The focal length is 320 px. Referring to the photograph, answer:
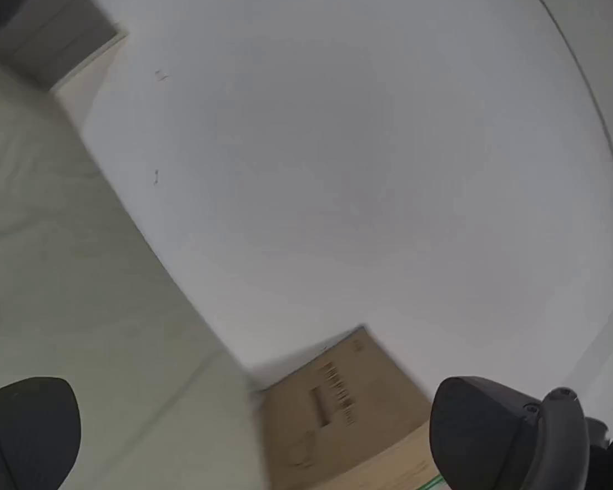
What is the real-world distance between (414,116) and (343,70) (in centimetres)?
33.3

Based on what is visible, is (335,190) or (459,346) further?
(459,346)

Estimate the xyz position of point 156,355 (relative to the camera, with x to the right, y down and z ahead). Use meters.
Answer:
(-0.330, 0.255, 0.630)

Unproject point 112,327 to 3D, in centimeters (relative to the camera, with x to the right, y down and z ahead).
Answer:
(-38.4, 17.3, 54.0)

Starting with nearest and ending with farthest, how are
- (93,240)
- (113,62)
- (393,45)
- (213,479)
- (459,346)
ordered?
(213,479)
(93,240)
(113,62)
(393,45)
(459,346)

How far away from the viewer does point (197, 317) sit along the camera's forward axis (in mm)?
1023

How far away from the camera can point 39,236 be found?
45.8 centimetres

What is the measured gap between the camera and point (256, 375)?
1179mm

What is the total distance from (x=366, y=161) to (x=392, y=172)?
114 mm

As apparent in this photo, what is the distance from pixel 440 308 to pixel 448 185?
0.509 metres

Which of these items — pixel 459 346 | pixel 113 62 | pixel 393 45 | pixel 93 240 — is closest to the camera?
pixel 93 240

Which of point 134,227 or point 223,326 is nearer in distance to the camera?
point 134,227

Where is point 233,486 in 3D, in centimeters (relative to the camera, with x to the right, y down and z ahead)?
(-12.9, 51.0, 52.4)

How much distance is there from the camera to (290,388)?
1.131 meters

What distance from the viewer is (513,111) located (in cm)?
123.8

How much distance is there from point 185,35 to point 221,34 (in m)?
0.146

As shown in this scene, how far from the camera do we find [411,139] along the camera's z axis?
3.834ft

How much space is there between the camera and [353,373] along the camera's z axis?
1.019 metres

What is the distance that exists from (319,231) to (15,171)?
3.170 ft

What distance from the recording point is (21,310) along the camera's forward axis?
1.084 feet

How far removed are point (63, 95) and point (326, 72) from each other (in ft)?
3.469

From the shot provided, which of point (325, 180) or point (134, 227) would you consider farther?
point (325, 180)

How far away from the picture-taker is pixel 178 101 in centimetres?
101.4
